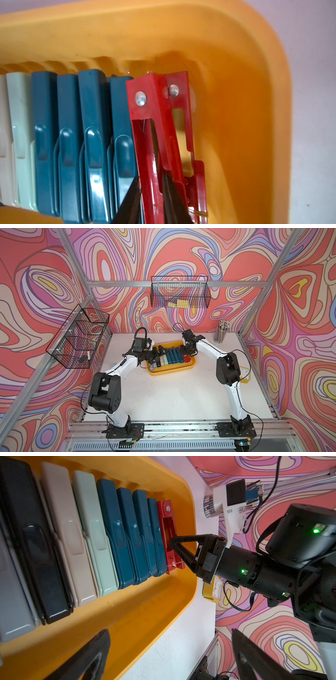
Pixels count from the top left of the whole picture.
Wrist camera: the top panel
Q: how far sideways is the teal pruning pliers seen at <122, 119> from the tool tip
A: 1.2 inches left
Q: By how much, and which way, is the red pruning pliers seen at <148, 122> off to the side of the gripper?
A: 0.2 inches left
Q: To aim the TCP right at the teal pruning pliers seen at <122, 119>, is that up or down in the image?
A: Up
